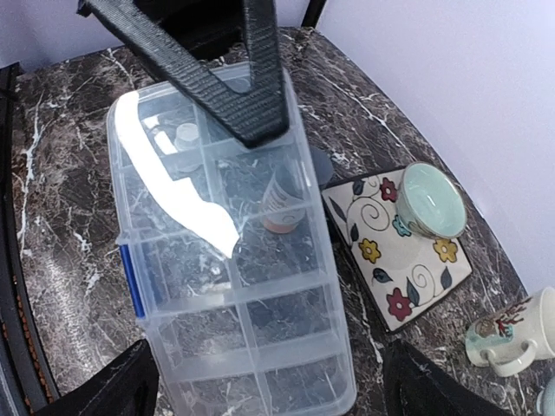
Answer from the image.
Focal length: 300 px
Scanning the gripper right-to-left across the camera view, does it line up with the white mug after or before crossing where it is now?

before

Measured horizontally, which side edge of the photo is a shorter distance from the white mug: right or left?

right

